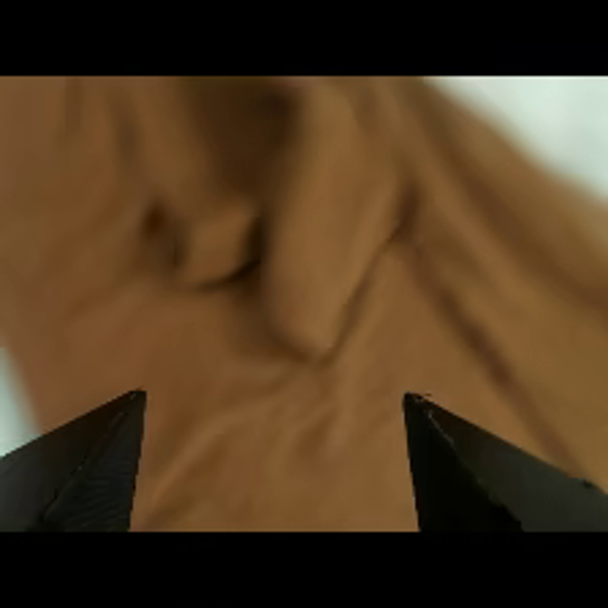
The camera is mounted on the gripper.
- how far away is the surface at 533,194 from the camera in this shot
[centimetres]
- Its depth is about 36.9 centimetres.
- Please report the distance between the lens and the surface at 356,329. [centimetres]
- The surface at 356,329 sits about 34.1 centimetres away.
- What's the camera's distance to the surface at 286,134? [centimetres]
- It's roughly 29.8 centimetres from the lens.
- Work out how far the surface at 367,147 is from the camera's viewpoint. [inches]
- 12.8 inches.
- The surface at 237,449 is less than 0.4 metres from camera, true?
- Yes.
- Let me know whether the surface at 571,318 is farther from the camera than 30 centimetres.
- Yes.
